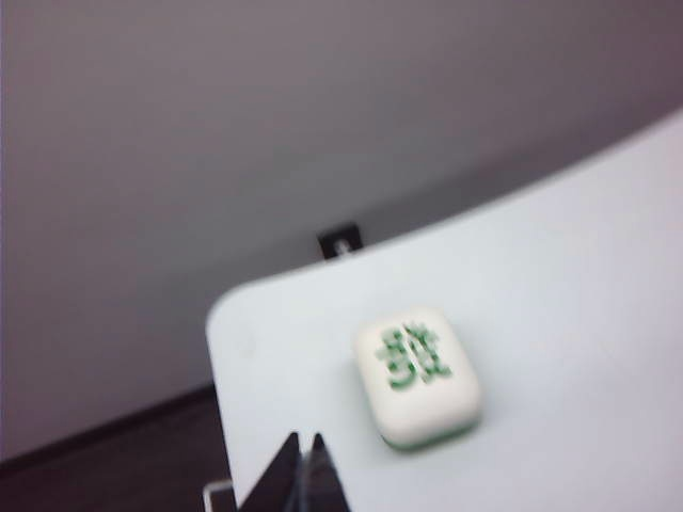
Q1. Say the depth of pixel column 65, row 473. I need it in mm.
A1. ~1173 millimeters

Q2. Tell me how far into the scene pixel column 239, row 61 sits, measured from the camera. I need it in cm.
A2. ~68.7 centimeters

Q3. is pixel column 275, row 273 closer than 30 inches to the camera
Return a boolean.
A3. False

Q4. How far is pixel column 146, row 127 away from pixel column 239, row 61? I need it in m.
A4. ~0.166 meters

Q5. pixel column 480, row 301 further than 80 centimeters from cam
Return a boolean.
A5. False

